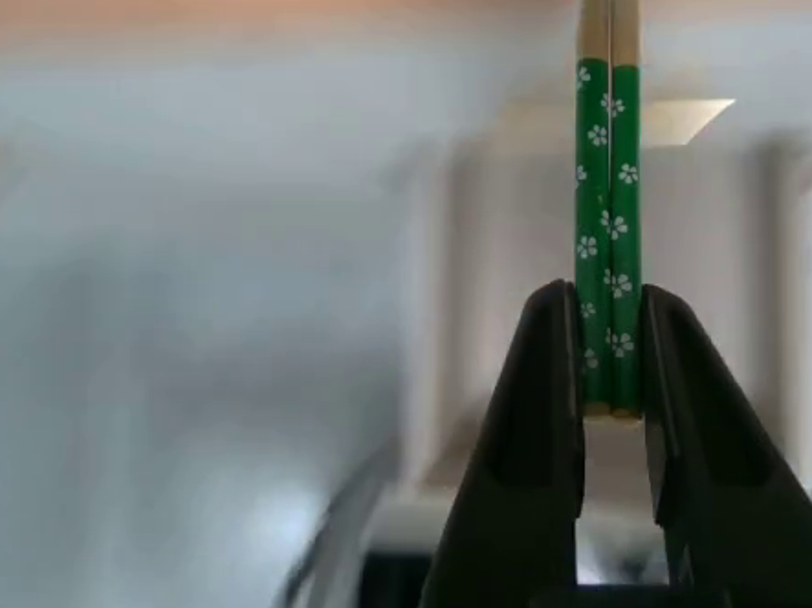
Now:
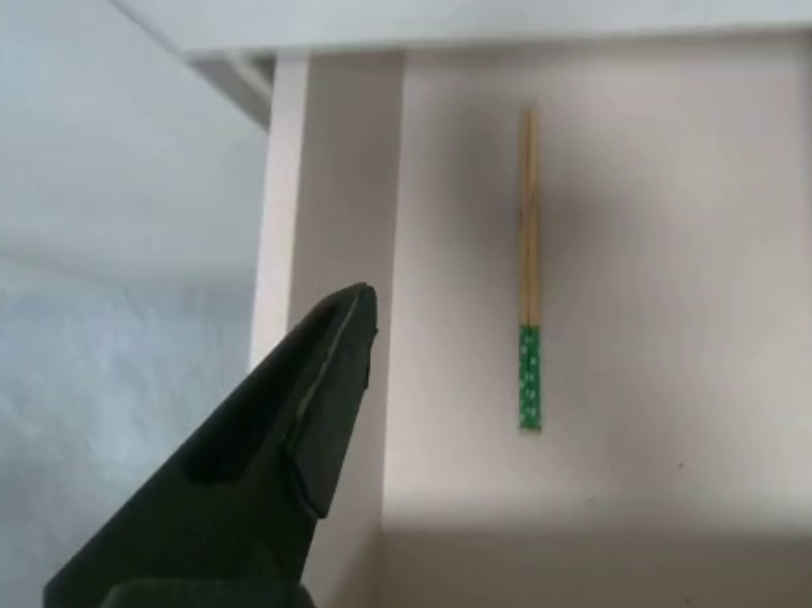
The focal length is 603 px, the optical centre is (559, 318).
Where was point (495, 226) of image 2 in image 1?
[533, 219]
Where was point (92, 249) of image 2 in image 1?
[262, 227]
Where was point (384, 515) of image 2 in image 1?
[468, 397]
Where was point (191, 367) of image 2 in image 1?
[303, 301]
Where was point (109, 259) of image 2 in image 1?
[268, 231]
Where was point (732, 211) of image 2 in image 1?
[683, 211]
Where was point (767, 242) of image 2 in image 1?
[704, 231]
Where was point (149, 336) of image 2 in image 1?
[269, 277]
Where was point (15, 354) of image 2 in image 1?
[172, 291]
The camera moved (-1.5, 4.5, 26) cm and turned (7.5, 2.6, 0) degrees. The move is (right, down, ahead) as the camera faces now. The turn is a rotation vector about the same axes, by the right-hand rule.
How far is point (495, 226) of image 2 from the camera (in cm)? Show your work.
In image 1: (533, 219)
Lens distortion: small
Corrected for the turn = (533, 219) rotated by (-7.5, -2.6, 0) degrees = (506, 299)
Shift in y = 299 - 226 = 73 px
Pixels from centre = 299 - 318 = -19 px
Depth = (focal length * move down - pixels from centre * move ahead) / shift = (603 * 4.5 - (-19) * 26) / 73 = (2713.5 - (-494)) / 73 = 3207.5 / 73 = 43.9 cm
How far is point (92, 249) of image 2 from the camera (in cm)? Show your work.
In image 1: (262, 227)
Lens distortion: small
Corrected for the turn = (262, 227) rotated by (-7.5, -2.6, 0) degrees = (231, 305)
Shift in x = 231 - 92 = 139 px
Pixels from centre = 231 - 559 = -328 px
Depth = (focal length * move right - pixels from centre * move ahead) / shift = (603 * (-1.5) - (-328) * 26) / 139 = (-904.5 - (-8528)) / 139 = 7623.5 / 139 = 54.8 cm
